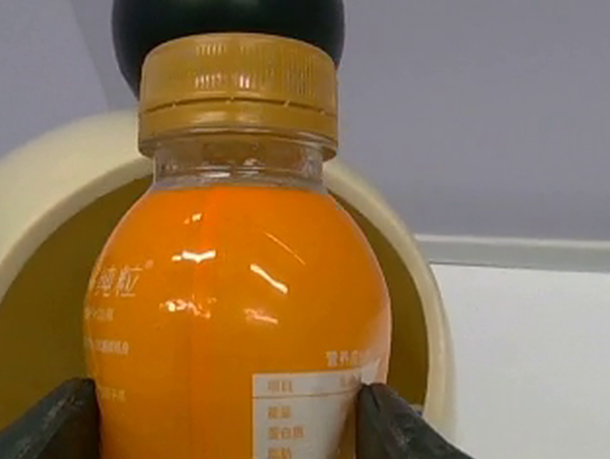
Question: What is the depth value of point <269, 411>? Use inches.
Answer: 5.0 in

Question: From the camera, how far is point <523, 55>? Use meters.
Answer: 0.558 m

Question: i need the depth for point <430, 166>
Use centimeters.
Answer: 64.1 cm

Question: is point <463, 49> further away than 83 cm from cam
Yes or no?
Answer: No

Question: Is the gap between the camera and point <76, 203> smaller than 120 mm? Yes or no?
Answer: No

